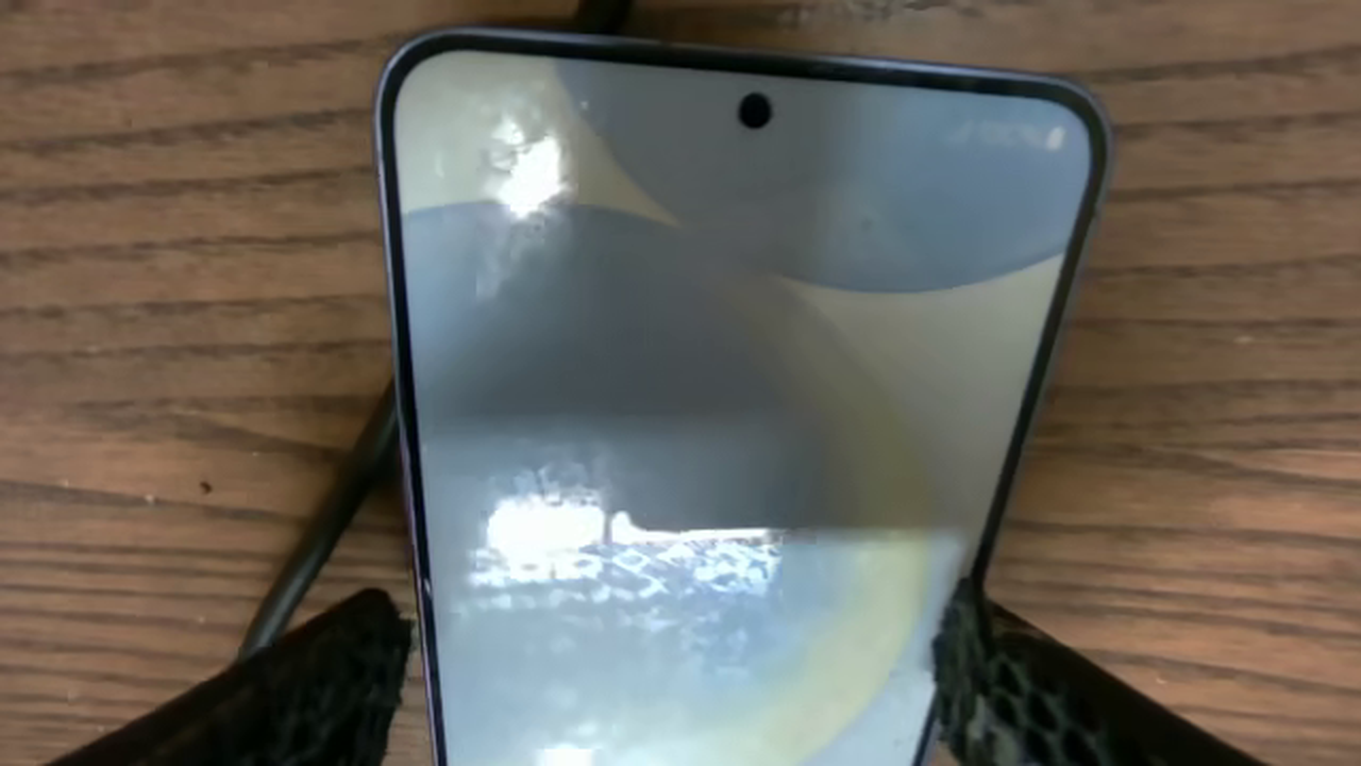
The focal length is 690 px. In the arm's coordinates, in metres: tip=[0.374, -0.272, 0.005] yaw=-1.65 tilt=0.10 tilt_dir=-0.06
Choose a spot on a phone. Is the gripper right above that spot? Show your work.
Phone: at (734, 245)
Where the gripper would land: (675, 628)
Gap right in the picture ≈ 0.006 m
Gap up in the picture ≈ 0.054 m
Picture right, in the arm's axes = (cos(yaw), sin(yaw)) = (cos(-1.65), sin(-1.65)) = (-0.079, -0.997)
Picture up, in the arm's axes = (-sin(yaw), cos(yaw)) = (0.997, -0.079)
Move = gap right * picture right + gap up * picture up = 0.006 * (-0.079, -0.997) + 0.054 * (0.997, -0.079) = (0.053, -0.010) m
Target = tip + move = (0.374, -0.272) + (0.053, -0.010) = (0.427, -0.282) m
Length of the move = sqrt(0.053^2 + (-0.010)^2) = 0.054 m
Lined up (within 0.02 m)? 0.054 >= 0.02, so no
